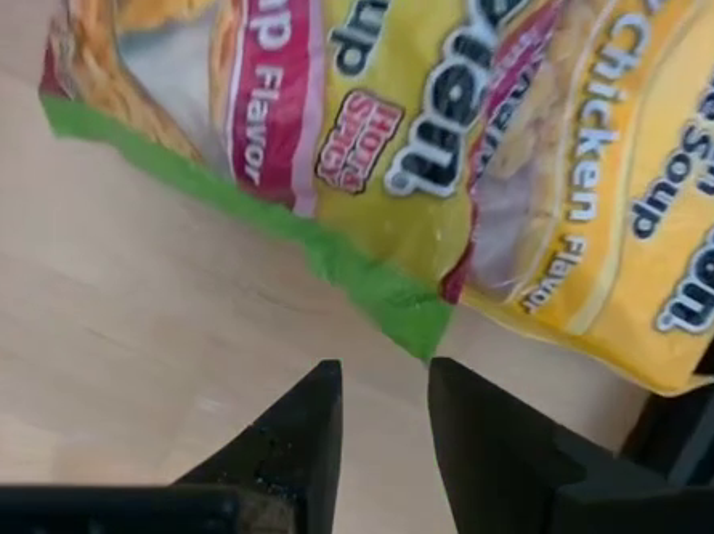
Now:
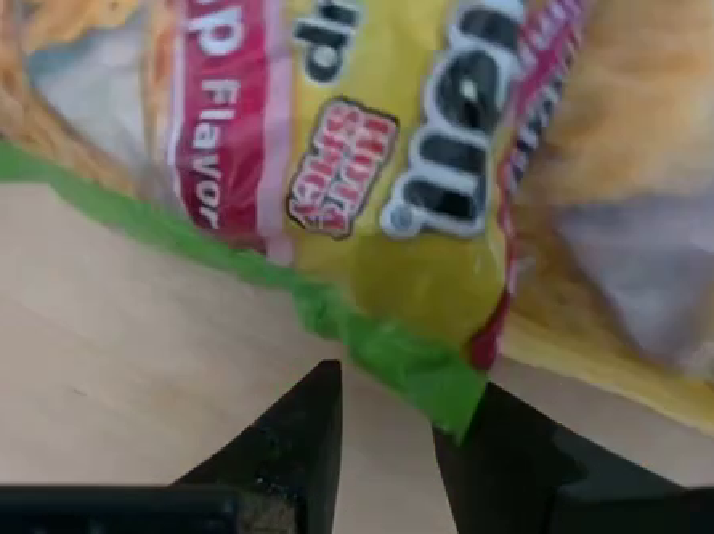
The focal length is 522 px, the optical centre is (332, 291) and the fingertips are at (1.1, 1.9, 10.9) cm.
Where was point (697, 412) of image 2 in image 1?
[516, 325]
